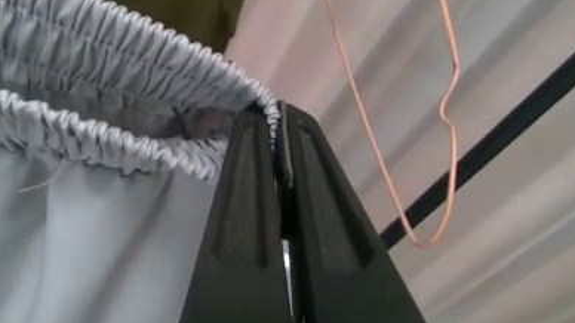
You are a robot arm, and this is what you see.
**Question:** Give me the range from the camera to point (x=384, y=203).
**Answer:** 53.0 in

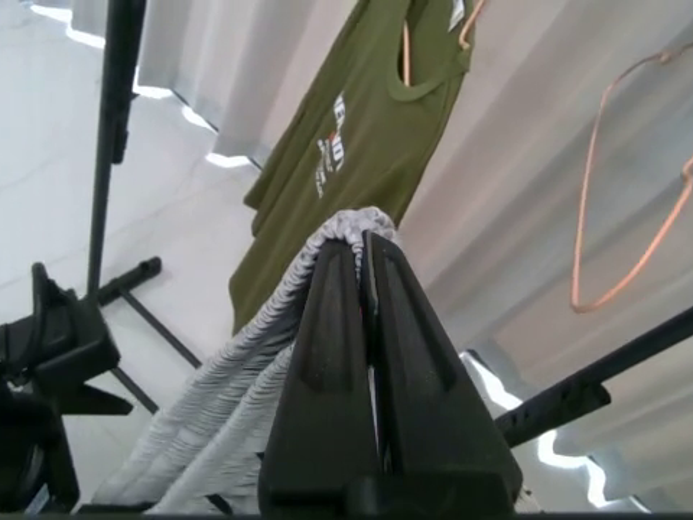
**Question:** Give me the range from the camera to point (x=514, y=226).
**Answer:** 46.1 in

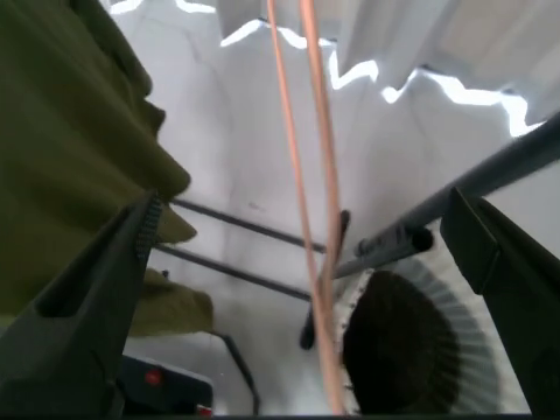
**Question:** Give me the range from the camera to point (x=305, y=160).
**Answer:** 45.4 in

